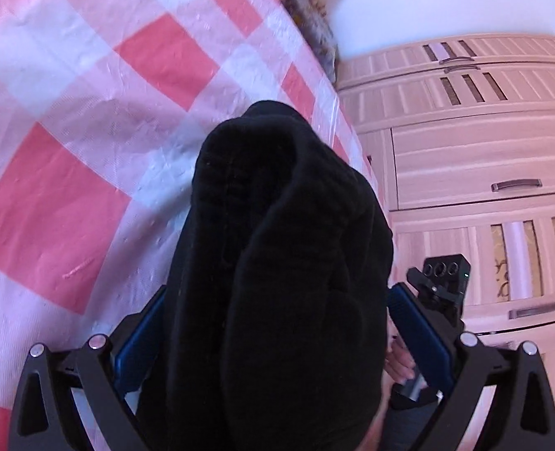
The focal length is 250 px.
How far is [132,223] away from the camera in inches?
4.04

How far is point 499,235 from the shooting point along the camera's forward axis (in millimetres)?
527

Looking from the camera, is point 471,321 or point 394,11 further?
point 394,11

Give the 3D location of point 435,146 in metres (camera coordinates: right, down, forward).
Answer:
(0.564, -0.276, 0.759)

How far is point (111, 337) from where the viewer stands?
6.9cm

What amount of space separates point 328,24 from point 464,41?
82.2 centimetres

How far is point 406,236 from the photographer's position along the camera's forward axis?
0.706 meters

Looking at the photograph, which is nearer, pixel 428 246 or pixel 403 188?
pixel 428 246

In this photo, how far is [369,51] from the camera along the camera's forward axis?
125.6cm

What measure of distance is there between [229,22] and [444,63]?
4.178 feet

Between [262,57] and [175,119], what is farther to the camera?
[262,57]

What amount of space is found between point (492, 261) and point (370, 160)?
0.569 metres

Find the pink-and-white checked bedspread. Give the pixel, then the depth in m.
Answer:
(78, 108), 0.080 m

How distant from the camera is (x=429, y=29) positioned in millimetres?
963

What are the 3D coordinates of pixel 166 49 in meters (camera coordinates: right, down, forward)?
(-0.071, -0.109, 0.122)

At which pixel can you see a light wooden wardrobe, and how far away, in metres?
(492, 171), 0.598 metres

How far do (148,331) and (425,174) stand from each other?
885mm

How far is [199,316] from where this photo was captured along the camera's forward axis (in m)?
0.076

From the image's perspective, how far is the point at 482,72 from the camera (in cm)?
72.3

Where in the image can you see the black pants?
[285,254]
